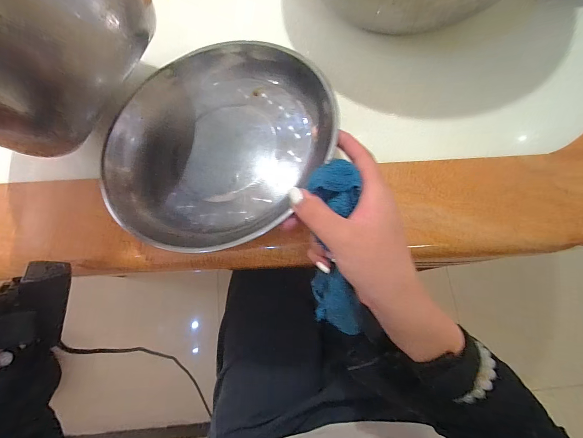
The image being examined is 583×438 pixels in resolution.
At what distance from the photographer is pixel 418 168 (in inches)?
11.44

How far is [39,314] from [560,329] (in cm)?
97.1

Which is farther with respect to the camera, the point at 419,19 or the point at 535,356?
the point at 535,356

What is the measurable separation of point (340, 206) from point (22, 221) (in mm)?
323

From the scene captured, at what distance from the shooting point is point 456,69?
363 millimetres

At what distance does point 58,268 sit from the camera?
24.1cm

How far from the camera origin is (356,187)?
0.678 ft

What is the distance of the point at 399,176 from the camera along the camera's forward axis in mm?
290

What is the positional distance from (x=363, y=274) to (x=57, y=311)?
25.1 centimetres

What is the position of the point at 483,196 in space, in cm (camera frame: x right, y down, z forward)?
(18.8, -2.2, 28.1)

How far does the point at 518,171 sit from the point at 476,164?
0.042m

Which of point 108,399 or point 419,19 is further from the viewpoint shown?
point 108,399

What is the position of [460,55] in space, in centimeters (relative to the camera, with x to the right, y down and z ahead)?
(21.4, -20.6, 36.3)

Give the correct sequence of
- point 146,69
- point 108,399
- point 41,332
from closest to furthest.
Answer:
point 41,332
point 146,69
point 108,399

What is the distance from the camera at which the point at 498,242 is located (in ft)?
0.887

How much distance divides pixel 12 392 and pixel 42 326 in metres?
0.046

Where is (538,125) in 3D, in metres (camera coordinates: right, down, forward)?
(0.261, -0.098, 0.304)

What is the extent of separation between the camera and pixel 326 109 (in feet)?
0.839

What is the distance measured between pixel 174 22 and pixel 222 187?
0.768 feet

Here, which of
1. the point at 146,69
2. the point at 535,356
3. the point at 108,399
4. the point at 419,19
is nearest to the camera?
the point at 419,19

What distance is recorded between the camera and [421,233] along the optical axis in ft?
0.902

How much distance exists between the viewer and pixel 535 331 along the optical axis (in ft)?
2.505
